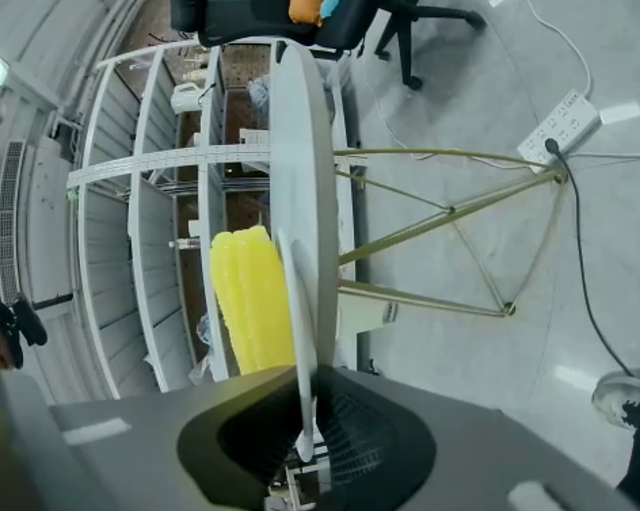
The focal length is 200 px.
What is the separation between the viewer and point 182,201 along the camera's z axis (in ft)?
4.936

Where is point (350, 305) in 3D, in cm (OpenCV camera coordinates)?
(14.3, 23.3, 93.3)

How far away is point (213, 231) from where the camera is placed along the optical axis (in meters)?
1.158

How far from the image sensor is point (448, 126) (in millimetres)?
633

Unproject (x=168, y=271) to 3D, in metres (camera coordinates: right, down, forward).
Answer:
(-1.137, 0.113, 1.324)

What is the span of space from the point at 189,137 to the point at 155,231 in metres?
0.961

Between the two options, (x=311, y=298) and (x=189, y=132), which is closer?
(x=311, y=298)

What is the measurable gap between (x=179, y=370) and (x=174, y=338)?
0.818 feet

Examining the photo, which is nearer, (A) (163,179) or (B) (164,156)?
(B) (164,156)

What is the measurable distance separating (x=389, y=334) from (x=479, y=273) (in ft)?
2.182

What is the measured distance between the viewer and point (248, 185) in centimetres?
158.3

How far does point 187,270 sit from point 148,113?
3.970 ft

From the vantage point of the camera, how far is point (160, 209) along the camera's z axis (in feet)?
3.997

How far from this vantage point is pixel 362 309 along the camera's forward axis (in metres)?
0.958

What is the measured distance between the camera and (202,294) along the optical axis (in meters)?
1.572

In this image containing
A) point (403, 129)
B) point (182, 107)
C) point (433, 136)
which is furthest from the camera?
point (182, 107)

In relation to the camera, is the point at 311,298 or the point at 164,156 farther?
the point at 164,156

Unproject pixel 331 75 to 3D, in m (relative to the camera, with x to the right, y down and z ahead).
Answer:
(0.086, -1.225, 1.145)

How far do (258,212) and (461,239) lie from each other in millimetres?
1496

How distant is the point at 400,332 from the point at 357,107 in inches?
58.21

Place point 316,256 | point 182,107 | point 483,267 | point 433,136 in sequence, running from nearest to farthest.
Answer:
point 316,256
point 483,267
point 433,136
point 182,107

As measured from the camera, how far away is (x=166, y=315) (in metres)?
1.176

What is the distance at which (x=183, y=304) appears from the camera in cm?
146.3
